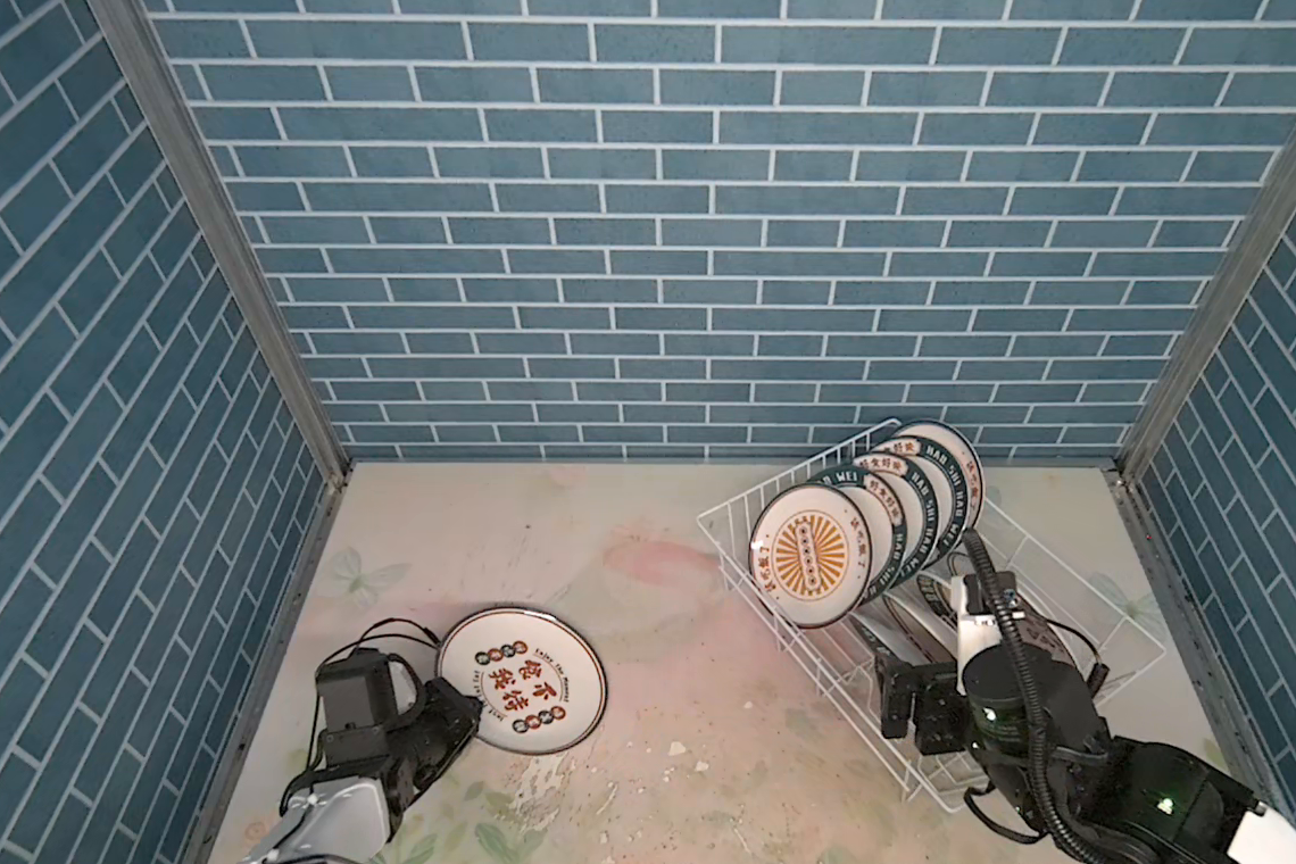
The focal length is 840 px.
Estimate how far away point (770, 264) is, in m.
1.020
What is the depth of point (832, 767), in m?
0.936
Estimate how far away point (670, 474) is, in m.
1.243
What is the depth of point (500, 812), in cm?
90.0
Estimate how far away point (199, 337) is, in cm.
94.2
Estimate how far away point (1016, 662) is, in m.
0.476
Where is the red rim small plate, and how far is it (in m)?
(971, 464), 1.029 m
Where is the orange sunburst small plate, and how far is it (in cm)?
(812, 550), 103.6 cm
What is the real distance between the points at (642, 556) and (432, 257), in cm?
45.5
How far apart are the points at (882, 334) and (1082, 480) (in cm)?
39.3
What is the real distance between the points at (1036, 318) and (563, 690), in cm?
76.0
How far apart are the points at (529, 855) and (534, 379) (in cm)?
62.5
